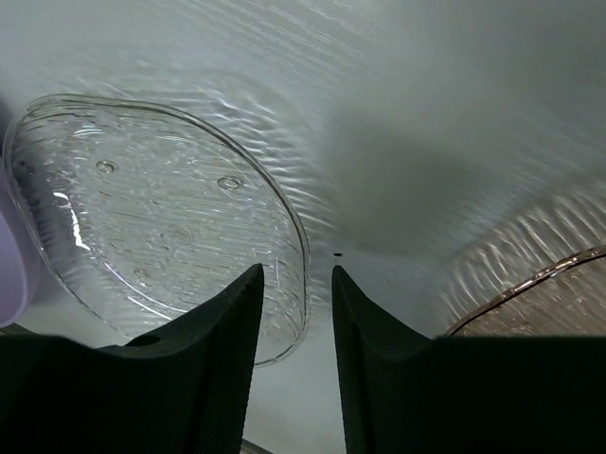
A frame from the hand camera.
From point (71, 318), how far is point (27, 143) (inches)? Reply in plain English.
The distance is about 5.2 in.
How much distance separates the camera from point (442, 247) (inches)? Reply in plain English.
The camera is 5.8 in from point (442, 247).
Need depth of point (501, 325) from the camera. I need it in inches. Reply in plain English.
Somewhere near 6.0 in.
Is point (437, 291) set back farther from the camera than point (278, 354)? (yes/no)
no
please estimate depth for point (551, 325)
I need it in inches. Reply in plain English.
It's about 5.7 in away.
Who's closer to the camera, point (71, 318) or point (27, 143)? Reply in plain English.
Point (27, 143) is closer to the camera.
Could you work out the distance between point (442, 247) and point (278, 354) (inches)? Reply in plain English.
Best guess: 4.6 in.
